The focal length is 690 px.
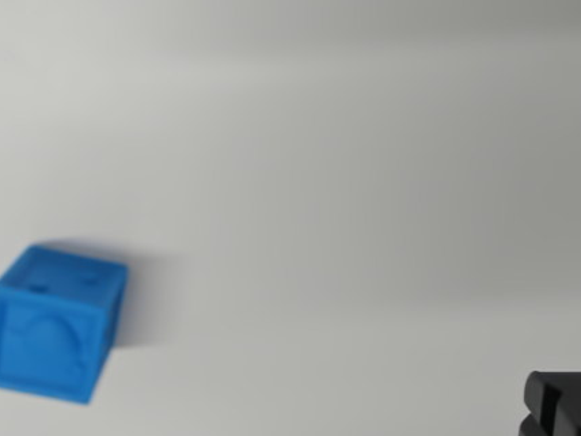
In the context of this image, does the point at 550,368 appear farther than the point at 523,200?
Yes

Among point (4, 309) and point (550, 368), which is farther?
point (550, 368)

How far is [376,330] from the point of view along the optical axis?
0.389 meters

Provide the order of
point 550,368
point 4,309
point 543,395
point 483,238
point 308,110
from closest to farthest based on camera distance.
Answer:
point 543,395, point 4,309, point 308,110, point 483,238, point 550,368

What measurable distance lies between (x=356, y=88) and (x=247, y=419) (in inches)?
7.89

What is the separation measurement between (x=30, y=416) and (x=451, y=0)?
32.3 cm

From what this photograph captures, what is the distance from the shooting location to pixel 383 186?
14.21 inches

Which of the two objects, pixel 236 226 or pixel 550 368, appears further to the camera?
pixel 550 368

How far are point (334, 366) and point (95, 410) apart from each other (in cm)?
14.1

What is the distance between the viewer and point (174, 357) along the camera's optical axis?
1.278 ft

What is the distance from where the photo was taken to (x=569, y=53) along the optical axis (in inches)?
13.46

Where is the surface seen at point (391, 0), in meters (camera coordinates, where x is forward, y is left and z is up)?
(0.330, -0.048, 0.104)

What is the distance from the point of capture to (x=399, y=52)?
0.338 m

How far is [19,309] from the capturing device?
321mm

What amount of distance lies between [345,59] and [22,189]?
17.9 centimetres

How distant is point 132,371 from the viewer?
1.284ft

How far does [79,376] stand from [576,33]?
293 mm

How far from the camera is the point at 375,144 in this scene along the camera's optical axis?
13.91 inches

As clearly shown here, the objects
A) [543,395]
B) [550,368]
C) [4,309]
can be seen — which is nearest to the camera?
[543,395]

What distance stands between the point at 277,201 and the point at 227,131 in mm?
46

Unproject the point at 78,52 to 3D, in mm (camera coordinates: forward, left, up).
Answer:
(332, 104, 81)

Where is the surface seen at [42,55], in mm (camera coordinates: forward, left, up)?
(332, 121, 80)

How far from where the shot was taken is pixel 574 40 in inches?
13.39
